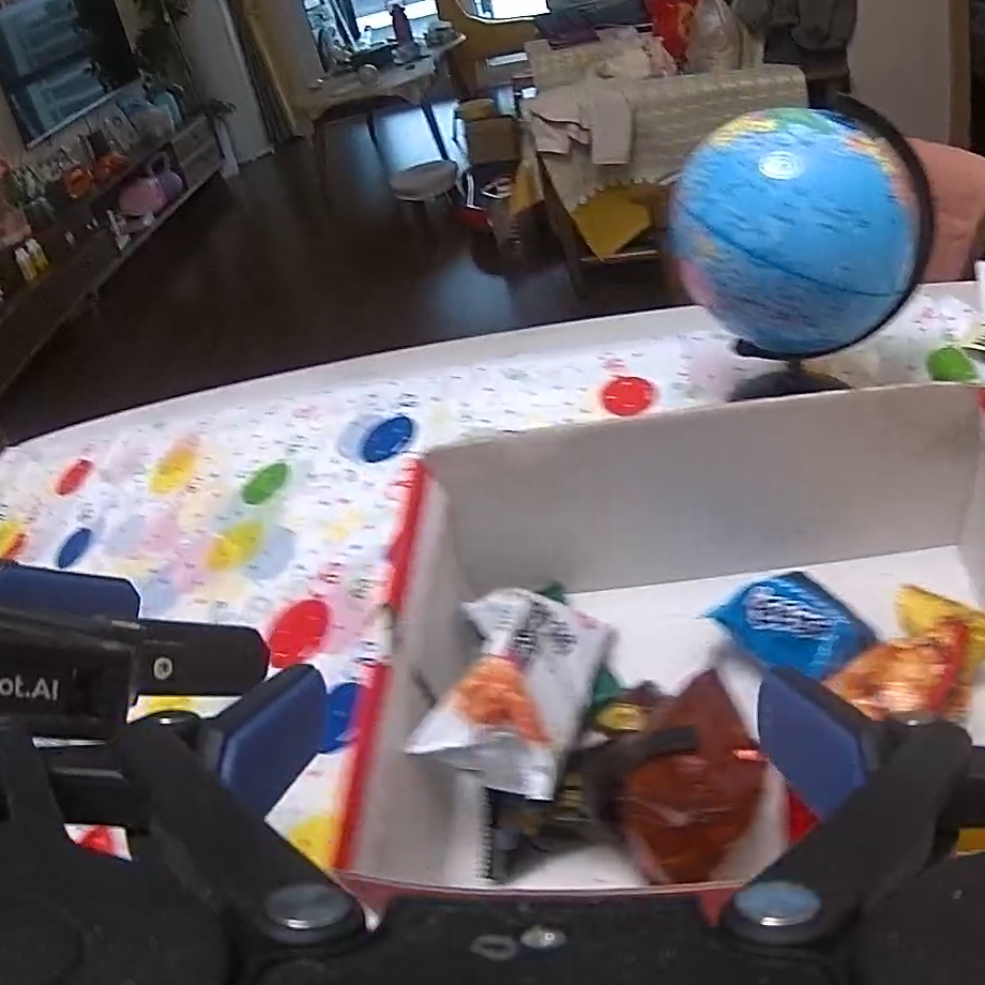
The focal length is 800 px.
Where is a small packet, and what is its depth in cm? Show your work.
Pixel: (786, 622)
Edge pixels: (759, 660), (827, 592)
Size in pixels = √((827 − 759)² + (660 − 592)²) = 96 px
Physical size ≈ 4.4 cm
Depth = focal length × physical size ÷ size in pixels = 800 × 4.4 ÷ 96 = 36.7 cm
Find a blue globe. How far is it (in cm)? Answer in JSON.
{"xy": [791, 207], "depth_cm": 36.0}
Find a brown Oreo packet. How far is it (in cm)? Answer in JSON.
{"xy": [684, 806], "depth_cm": 24.5}
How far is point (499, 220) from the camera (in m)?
2.413
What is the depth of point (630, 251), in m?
2.095
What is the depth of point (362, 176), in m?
3.543
